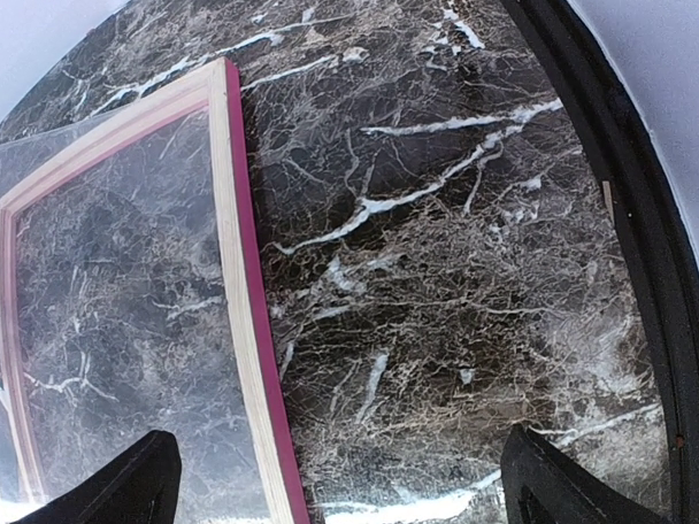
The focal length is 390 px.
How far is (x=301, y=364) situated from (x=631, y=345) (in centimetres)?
18.2

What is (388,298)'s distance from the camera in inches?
8.15

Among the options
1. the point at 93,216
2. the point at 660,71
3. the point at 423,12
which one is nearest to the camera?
the point at 660,71

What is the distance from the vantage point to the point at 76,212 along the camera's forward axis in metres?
0.290

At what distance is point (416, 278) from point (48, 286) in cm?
32.9

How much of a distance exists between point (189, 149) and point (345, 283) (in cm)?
15.0

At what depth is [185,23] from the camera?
277 mm

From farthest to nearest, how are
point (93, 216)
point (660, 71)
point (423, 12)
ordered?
point (93, 216) > point (423, 12) > point (660, 71)

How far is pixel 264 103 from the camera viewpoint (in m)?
0.242

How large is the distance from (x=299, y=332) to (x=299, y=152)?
0.107m

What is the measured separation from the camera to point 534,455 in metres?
0.078

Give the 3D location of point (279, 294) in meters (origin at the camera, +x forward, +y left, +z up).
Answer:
(0.225, 0.040, -0.019)

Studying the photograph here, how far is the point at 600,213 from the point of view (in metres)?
0.179

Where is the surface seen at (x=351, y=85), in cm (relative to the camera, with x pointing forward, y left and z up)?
(22.6, -0.1, 10.8)

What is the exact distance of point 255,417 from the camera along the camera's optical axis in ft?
0.658

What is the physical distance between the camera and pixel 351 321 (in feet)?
0.693

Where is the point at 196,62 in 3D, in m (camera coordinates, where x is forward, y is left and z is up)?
(0.266, 0.120, 0.156)

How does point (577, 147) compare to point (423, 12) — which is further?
point (423, 12)

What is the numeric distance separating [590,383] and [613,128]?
142 mm

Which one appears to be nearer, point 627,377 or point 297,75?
point 627,377

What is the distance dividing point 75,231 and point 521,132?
35.0cm

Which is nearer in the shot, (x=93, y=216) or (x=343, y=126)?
(x=343, y=126)

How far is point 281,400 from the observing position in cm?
21.3
